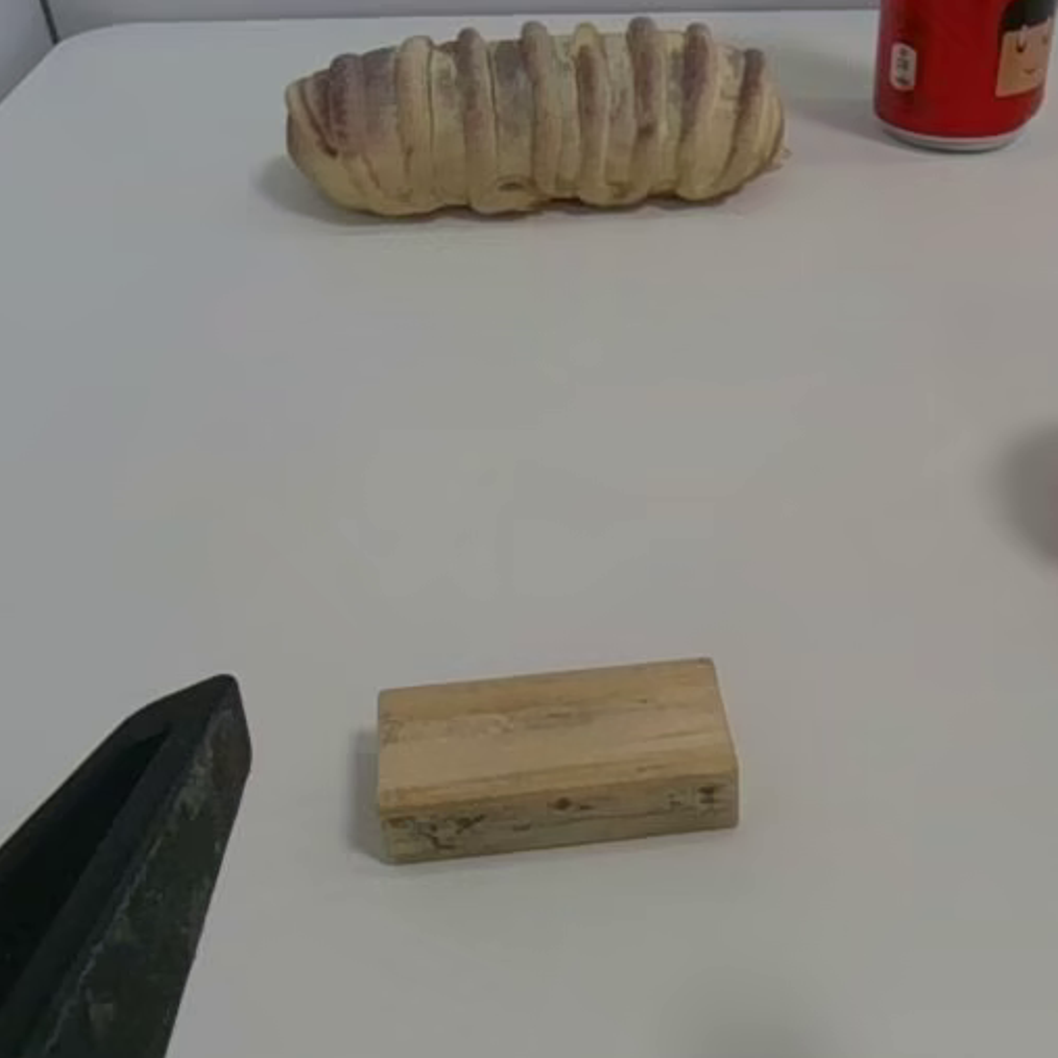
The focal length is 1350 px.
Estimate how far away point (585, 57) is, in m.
0.402
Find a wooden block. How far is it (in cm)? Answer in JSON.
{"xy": [539, 760], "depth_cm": 22.9}
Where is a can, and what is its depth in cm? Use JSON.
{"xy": [940, 92], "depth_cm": 43.3}
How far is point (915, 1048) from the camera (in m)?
0.206
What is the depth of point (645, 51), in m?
0.404
